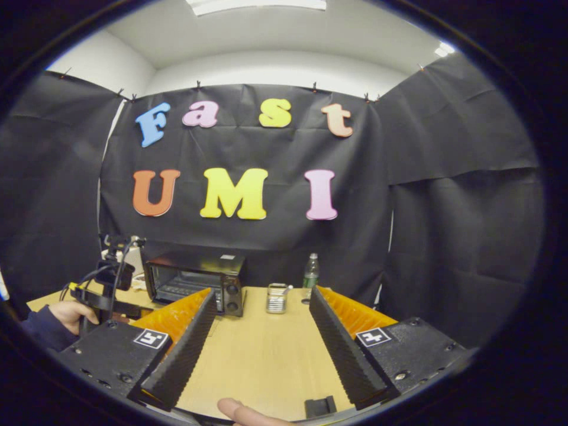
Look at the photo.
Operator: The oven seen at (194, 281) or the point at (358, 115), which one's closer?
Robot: The oven seen at (194, 281) is closest.
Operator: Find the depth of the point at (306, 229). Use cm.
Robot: It's 102.4 cm away.
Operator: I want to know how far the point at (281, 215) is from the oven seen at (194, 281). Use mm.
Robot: Approximately 579 mm.
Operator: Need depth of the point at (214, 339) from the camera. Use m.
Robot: 0.399 m, roughly.
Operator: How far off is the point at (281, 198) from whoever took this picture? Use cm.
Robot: It's roughly 102.6 cm from the lens.
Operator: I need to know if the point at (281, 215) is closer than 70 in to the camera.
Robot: yep
